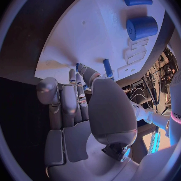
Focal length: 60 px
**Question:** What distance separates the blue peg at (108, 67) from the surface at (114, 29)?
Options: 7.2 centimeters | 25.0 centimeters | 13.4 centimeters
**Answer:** 7.2 centimeters

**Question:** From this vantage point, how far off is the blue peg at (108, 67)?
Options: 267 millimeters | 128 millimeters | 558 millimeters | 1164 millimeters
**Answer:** 128 millimeters

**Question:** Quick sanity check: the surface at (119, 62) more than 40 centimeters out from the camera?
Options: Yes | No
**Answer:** No

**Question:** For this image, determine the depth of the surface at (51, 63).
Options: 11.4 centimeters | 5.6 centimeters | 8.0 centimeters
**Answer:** 11.4 centimeters

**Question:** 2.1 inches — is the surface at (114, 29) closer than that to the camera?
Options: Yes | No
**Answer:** No

